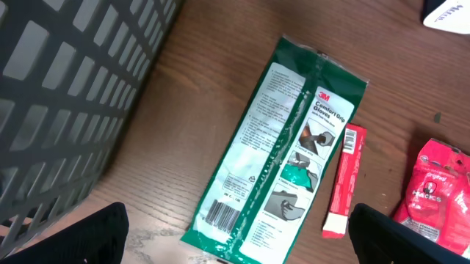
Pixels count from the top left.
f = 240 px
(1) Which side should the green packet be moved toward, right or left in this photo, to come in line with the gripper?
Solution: left
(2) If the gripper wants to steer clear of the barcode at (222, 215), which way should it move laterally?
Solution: right
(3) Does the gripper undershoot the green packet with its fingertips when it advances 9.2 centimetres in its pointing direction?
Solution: yep
